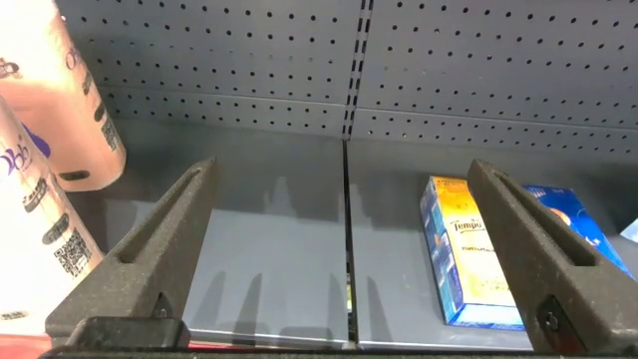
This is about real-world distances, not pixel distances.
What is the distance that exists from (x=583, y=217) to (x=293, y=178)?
0.315m

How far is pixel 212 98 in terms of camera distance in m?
0.454

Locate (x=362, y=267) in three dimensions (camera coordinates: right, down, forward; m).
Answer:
(0.041, 0.089, 0.332)

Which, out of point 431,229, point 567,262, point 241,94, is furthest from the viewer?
point 241,94

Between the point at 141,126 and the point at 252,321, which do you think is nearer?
the point at 252,321

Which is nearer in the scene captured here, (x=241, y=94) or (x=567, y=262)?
(x=567, y=262)

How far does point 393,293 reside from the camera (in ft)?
1.034

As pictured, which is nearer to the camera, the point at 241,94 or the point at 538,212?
the point at 538,212

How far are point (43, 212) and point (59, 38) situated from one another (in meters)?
0.159

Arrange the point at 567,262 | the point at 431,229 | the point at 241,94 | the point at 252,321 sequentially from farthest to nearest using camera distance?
the point at 241,94
the point at 431,229
the point at 252,321
the point at 567,262

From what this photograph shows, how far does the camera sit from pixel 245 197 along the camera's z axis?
38.4 cm

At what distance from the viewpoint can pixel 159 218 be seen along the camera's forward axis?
0.090m

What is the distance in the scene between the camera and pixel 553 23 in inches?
15.05

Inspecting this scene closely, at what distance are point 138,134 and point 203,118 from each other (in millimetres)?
90

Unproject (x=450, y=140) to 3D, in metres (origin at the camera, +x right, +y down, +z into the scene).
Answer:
(0.192, -0.059, 0.490)

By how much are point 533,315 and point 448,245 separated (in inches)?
8.96

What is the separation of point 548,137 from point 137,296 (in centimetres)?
57.3

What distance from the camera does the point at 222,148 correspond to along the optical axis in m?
0.444

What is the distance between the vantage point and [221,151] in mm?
439

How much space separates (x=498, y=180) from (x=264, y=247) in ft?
0.872

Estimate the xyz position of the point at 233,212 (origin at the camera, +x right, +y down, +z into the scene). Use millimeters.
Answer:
(-98, 37, 367)

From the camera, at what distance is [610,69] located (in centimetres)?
41.9

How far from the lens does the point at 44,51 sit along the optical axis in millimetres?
262
